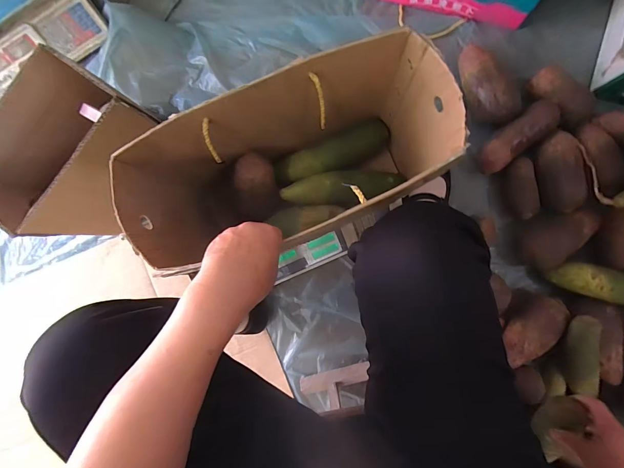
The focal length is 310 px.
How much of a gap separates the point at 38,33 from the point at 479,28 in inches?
37.81

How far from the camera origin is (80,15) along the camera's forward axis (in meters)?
0.694

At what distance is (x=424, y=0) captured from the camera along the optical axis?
0.664m

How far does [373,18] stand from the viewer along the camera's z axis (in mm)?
696

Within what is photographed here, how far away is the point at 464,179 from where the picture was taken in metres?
0.674

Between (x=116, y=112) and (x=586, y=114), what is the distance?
839 millimetres

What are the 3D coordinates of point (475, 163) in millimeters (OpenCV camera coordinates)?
(346, -149, 664)

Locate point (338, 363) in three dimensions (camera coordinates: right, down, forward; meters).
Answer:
(0.058, 0.278, 0.672)

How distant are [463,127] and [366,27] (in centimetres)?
49.5

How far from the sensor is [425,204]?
27.5 cm

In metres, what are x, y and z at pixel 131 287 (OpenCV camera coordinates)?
(-0.433, 0.129, 0.752)

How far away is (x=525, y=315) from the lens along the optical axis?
0.600 metres

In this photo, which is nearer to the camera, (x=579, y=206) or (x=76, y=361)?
(x=76, y=361)

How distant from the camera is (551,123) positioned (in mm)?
600

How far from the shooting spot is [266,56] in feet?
2.343

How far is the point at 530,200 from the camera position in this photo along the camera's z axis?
618 mm

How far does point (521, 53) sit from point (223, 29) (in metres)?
0.661

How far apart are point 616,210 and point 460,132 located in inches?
19.28

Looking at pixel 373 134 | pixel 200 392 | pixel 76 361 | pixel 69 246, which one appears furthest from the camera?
pixel 69 246

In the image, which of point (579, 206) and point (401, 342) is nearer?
point (401, 342)

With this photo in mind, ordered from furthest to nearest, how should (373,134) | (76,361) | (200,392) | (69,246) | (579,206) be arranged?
1. (69,246)
2. (579,206)
3. (373,134)
4. (76,361)
5. (200,392)

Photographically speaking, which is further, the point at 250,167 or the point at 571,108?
the point at 571,108

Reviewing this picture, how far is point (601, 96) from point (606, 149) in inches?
5.61
